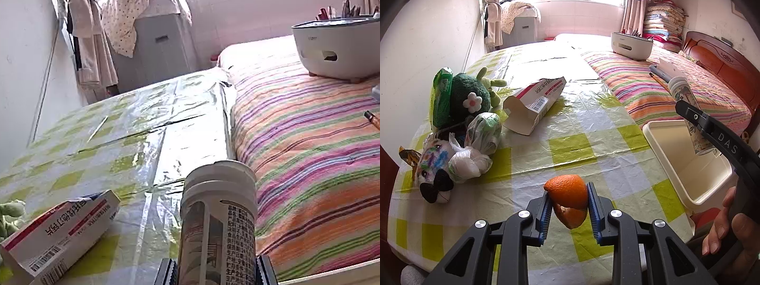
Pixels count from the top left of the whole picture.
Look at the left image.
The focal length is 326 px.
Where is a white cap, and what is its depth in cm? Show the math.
Location: (219, 178)
Edge pixels: (185, 180), (255, 189)
Size in the image = √((255 - 185)² + (189 - 180)²) = 71 px
True size ≈ 2.8 cm
Depth = focal length · true size / size in the image = 326 · 2.8 / 71 = 12.9 cm
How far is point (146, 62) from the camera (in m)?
2.02
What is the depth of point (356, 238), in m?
0.27
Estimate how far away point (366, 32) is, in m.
0.49
